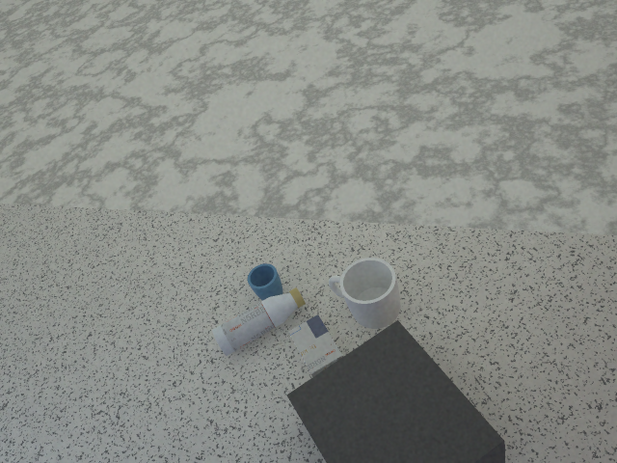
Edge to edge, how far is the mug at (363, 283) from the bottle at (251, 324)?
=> 46mm
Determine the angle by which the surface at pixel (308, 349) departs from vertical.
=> 90°
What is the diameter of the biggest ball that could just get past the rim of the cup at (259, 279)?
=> 41mm
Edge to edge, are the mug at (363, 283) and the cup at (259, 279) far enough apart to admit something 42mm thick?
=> yes
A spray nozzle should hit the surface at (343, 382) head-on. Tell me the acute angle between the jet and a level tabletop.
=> 90°
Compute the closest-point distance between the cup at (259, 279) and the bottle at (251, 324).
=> 8mm
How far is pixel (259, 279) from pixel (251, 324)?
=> 98mm
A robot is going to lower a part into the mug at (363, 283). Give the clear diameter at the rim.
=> 71mm
